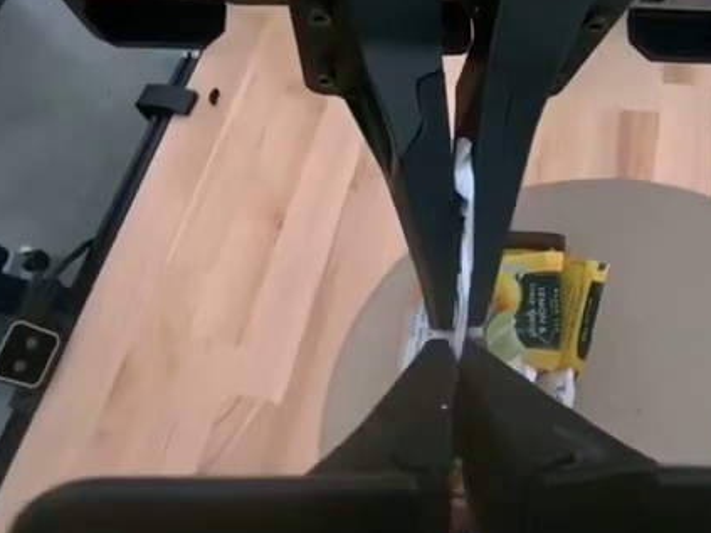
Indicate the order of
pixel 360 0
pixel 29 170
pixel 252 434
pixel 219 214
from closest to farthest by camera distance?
pixel 360 0, pixel 252 434, pixel 219 214, pixel 29 170

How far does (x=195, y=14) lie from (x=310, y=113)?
350 millimetres

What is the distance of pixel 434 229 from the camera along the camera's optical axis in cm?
11.0

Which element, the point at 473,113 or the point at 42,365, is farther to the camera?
the point at 42,365

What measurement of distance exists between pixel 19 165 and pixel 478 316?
1.98 m

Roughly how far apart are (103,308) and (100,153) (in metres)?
1.40

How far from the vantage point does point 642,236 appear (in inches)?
14.62

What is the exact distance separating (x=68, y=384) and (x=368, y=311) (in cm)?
24.5

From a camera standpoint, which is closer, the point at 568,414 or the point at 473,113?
the point at 568,414

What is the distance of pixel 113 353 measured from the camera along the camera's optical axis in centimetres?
44.4

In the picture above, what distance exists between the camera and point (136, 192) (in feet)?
1.66

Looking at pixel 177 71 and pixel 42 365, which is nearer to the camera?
pixel 42 365

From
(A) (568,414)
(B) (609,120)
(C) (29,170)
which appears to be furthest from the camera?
(C) (29,170)

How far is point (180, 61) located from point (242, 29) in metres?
0.07

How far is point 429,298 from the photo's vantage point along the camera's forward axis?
0.12m

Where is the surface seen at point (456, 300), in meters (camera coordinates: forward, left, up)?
(0.111, -0.021, -0.007)

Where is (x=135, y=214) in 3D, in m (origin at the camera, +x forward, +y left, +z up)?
(0.497, 0.192, 0.046)

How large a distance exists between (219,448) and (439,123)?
0.34m

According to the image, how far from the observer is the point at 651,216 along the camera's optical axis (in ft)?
1.23

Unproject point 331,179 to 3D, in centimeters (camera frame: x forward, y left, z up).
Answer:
(45.9, 1.9, 7.3)

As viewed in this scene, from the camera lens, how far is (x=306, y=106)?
0.50 metres

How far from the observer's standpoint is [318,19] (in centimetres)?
11.8

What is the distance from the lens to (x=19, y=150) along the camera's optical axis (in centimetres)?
178.8
